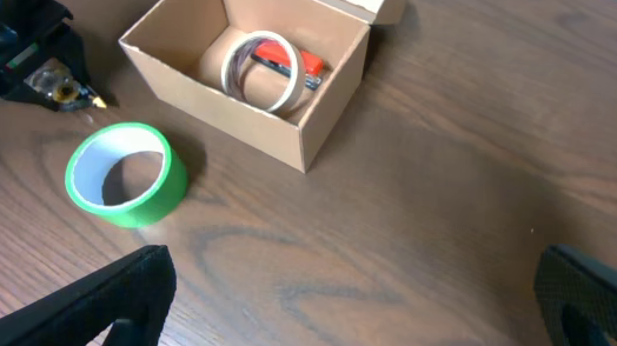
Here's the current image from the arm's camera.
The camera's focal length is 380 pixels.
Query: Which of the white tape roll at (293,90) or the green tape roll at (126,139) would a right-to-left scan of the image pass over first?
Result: the white tape roll
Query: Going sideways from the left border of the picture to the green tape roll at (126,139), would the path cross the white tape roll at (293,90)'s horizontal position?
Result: no
